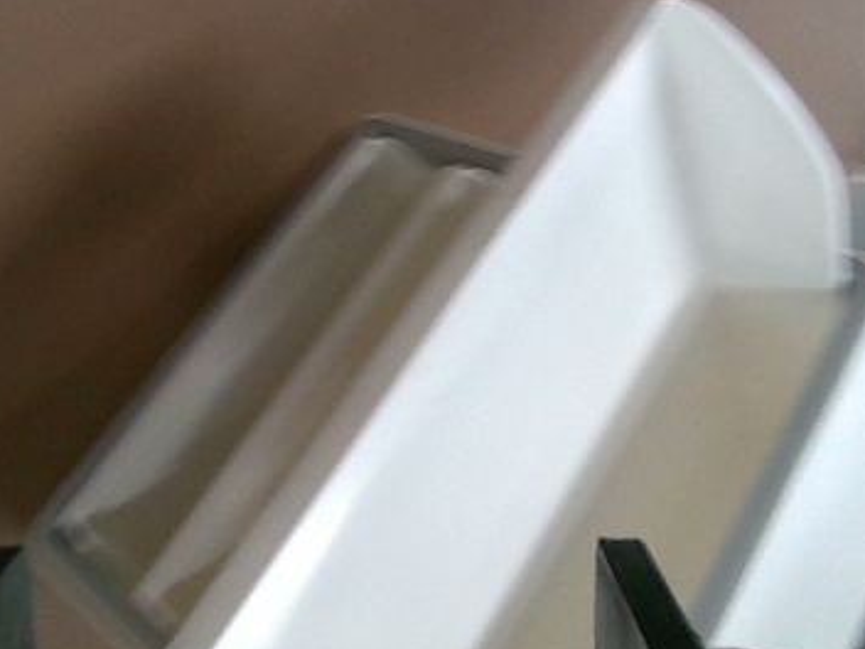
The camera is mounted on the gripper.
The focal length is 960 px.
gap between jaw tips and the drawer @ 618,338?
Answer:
25.0 cm
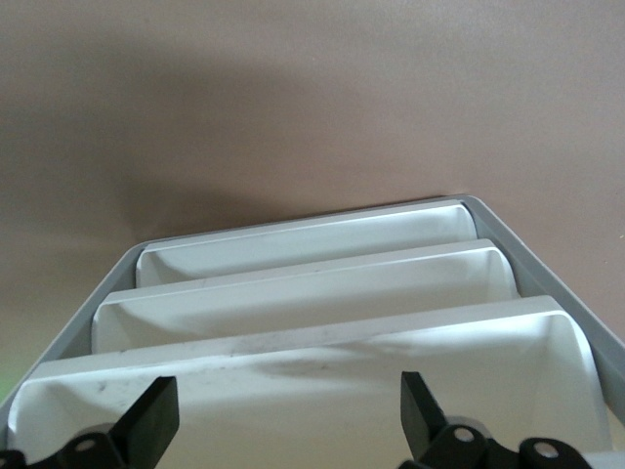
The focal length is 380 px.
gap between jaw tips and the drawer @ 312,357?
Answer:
1.4 cm
